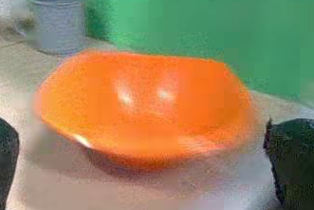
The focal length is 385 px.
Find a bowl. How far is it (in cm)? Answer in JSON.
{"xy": [140, 108], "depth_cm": 41.1}
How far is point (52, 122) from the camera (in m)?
0.31
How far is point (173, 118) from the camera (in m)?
0.40
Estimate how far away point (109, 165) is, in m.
0.34
